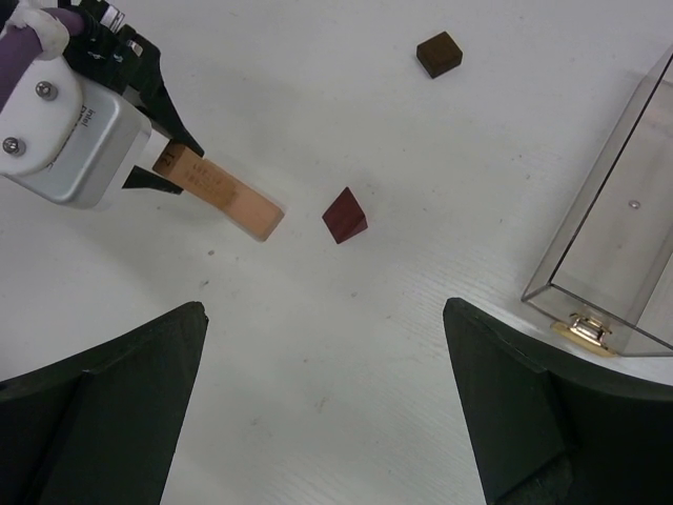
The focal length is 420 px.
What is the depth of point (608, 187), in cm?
32.2
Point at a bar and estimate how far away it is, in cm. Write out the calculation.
Location: (231, 200)
Opposite edges: (210, 203), (229, 173)
Size in the image = √((229 - 210)² + (203 - 173)²) = 36 px
Real size ≈ 2.9 cm
Distance from the camera = focal length · real size / size in the image = 420 · 2.9 / 36 = 33.8 cm
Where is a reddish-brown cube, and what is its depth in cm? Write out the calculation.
Location: (345, 215)
Opposite edges: (334, 201), (354, 234)
Size in the image = √((354 - 334)² + (234 - 201)²) = 39 px
Real size ≈ 3.2 cm
Distance from the camera = focal length · real size / size in the image = 420 · 3.2 / 39 = 34.5 cm
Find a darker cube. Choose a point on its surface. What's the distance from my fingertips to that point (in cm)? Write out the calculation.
Where the fingertips would meet: pixel (324, 309), depth ≈ 14.9 cm
Darker cube: pixel (439, 54), depth ≈ 36.1 cm
Ahead = object depth - fingertip depth = 36.1 - 14.9 = 21.2 cm
Right of the fingertips ≈ 9.3 cm
Down from the fingertips ≈ -19.5 cm
Straight-line distance = √(ahead² + right² + down²) = √(21.2² + 9.3² + (-19.5)²) = 30.3 cm
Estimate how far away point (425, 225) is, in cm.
33.6
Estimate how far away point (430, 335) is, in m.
0.314
